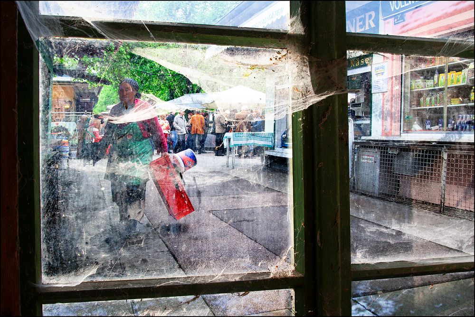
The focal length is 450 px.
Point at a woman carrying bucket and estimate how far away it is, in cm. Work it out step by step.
Location: (131, 152)
Opposite edges: (128, 236), (134, 81)
Apparent size = sqrt((134 - 128)**2 + (236 - 81)**2) = 155 px
Actual size ~ 160.0 cm
Depth = focal length * actual size / apparent size = 450 * 160.0 / 155 = 464.5 cm
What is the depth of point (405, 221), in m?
5.628
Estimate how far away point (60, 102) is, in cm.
433.5
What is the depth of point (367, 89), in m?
5.326
